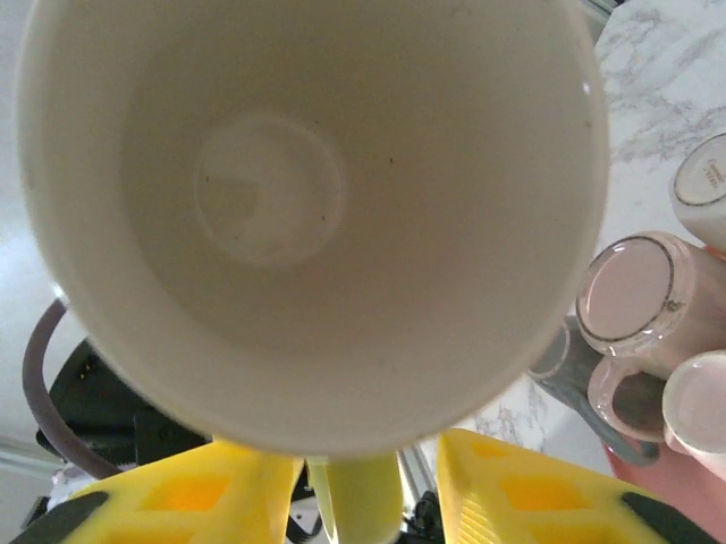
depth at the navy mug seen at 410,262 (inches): navy mug not visible
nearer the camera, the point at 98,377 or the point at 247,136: point at 247,136
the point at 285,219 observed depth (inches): 4
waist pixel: waist not visible
